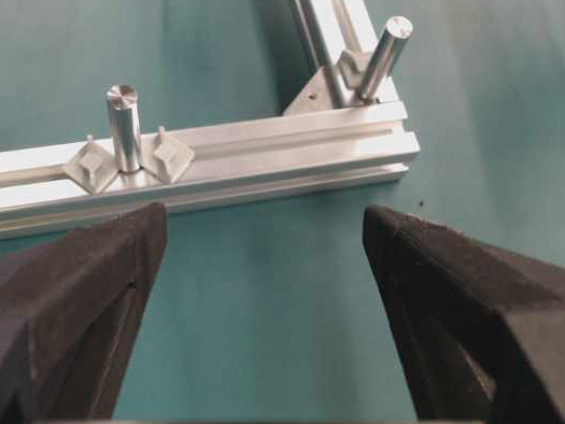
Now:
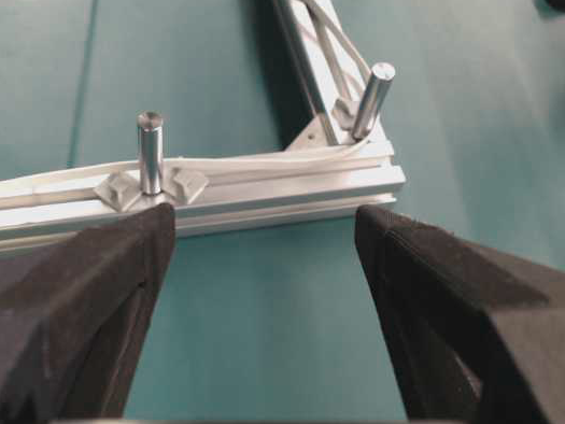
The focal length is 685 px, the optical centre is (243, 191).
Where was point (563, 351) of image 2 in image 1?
on the gripper
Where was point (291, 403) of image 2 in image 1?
[287, 406]
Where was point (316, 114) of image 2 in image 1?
[319, 66]
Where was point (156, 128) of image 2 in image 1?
[130, 105]
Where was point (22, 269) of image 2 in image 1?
on the gripper
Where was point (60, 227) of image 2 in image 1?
[25, 211]
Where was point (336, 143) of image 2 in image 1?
[341, 104]
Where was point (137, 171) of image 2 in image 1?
[110, 145]
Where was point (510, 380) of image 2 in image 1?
on the gripper
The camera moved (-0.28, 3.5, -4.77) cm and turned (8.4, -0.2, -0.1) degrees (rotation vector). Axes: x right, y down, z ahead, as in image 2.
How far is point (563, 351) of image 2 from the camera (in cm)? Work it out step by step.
In image 1: it moves with the camera, so can't triangulate
Estimated depth: about 8.7 cm
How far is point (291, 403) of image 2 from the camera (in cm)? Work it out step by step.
In image 1: (287, 406)
Lens distortion: small
Without the rotation = (287, 406) rotated by (-8.4, 0.2, 0.1) degrees = (292, 523)
Parallax in y = 523 - 403 = 120 px
Pixels from centre = 523 - 191 = 332 px
Depth = (focal length * move down - pixels from centre * move ahead) / parallax = (685 * 3.5 - 332 * (-4.77)) / 120 = (2397.5 - (-1583.64)) / 120 = 3981.14 / 120 = 33.2 cm
